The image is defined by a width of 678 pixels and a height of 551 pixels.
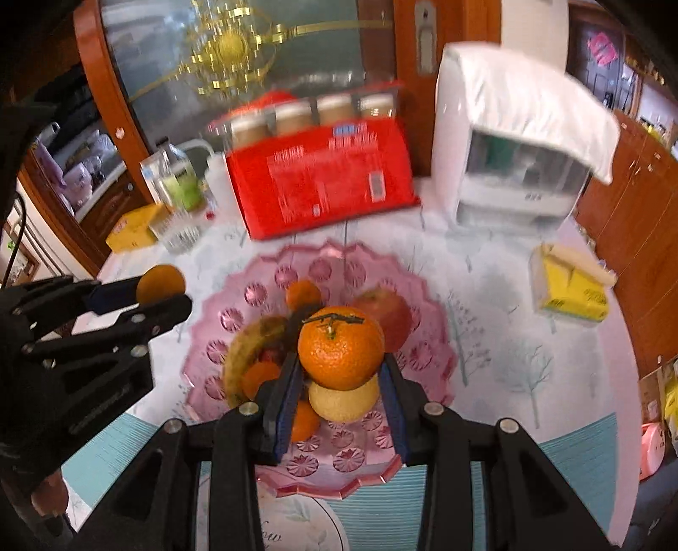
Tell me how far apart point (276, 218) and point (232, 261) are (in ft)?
0.350

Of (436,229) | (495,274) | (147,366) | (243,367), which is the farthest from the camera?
(436,229)

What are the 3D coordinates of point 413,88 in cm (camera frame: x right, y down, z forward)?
(13.5, -37.0, 35.1)

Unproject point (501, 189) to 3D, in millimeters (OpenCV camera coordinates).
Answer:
(222, -140, 285)

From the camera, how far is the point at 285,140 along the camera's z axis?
12.42 inches

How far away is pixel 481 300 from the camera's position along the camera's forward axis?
318 mm

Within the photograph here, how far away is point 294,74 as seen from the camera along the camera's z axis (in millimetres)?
357

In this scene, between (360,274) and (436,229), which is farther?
(436,229)

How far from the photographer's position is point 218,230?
46.2 centimetres

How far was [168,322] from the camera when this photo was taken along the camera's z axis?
11.8 cm

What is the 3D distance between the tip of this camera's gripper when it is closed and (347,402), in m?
0.102

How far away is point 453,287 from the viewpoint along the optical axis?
33.6 centimetres

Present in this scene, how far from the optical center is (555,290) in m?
0.259

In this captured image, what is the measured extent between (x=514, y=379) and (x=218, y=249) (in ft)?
1.657

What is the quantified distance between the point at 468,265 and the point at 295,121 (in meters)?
0.333

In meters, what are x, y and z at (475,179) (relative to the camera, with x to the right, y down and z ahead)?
(0.181, -0.150, 0.289)

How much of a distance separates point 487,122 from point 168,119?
638 mm

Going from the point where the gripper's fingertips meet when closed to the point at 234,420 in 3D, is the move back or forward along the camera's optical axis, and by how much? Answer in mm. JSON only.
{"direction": "back", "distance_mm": 58}

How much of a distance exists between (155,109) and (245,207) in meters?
0.406

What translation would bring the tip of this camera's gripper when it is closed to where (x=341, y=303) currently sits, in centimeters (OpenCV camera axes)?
(0.1, -2.2, 18.9)

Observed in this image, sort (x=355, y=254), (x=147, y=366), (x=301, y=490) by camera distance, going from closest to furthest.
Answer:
(x=147, y=366) < (x=301, y=490) < (x=355, y=254)

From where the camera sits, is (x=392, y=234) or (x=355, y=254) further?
(x=392, y=234)

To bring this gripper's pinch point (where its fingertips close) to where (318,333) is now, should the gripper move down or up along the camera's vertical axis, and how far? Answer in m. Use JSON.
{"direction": "up", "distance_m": 0.019}

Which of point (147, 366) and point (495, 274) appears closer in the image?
point (147, 366)

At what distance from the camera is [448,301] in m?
0.324

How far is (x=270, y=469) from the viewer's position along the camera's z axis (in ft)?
0.596

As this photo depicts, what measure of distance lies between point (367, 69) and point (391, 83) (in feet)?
0.324
